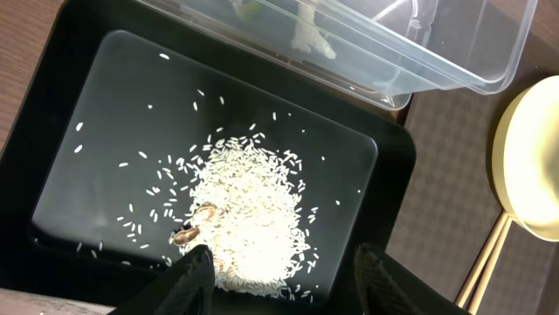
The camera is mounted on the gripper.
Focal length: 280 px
Please determine whether the point at [68, 180] is closer to the camera than the point at [320, 291]. Answer yes or no. Answer: yes
So how far away from us is the point at [375, 34] in this picture (cm)? Answer: roughly 15.4 cm
What distance is the point at [359, 64] from the camera at (cm)? Answer: roughly 22.0 cm
Between the point at [359, 64] and the point at [68, 180], what's the distance (cm)? Answer: roughly 23.1 cm
From where this photo was taken, how far away is the point at [141, 102] (cm)? Answer: roughly 21.1 cm
